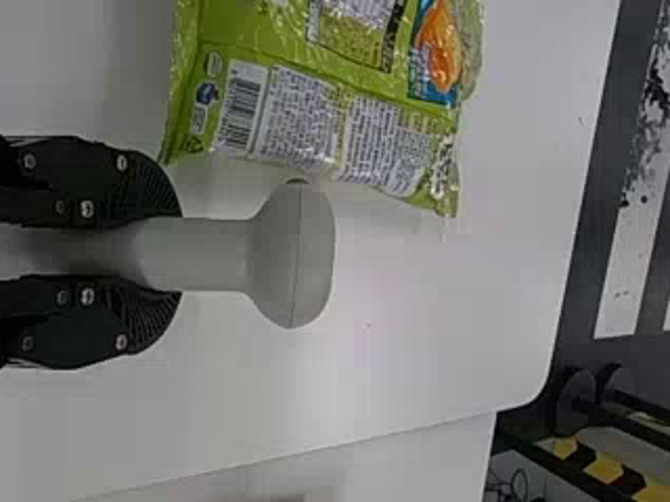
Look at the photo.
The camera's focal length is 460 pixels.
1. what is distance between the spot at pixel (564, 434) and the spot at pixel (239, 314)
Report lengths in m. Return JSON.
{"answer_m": 2.225}
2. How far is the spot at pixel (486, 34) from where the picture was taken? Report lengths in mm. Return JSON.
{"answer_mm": 396}
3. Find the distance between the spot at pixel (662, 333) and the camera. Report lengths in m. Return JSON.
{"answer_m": 2.575}
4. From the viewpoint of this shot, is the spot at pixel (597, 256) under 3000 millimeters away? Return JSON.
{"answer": true}
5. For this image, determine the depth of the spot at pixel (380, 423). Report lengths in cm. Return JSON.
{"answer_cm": 39.9}
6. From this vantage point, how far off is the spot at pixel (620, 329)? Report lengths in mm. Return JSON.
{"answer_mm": 2293}
